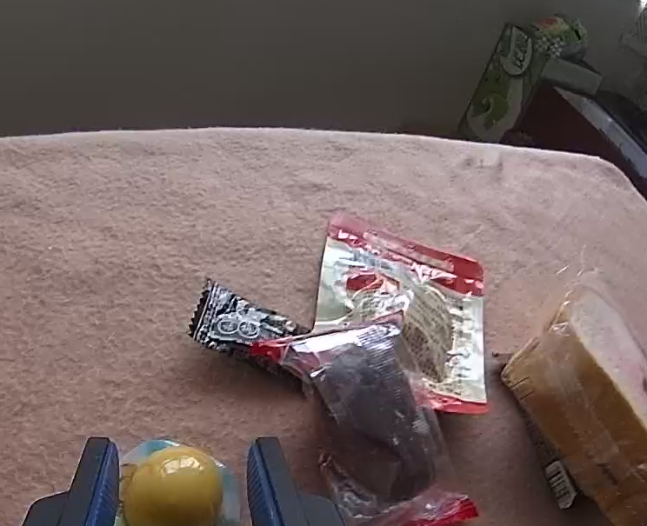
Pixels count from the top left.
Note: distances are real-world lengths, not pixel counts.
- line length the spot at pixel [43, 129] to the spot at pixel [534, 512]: 73 cm.
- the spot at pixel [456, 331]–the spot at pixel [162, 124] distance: 65 cm.
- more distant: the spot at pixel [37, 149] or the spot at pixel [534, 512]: The spot at pixel [37, 149].
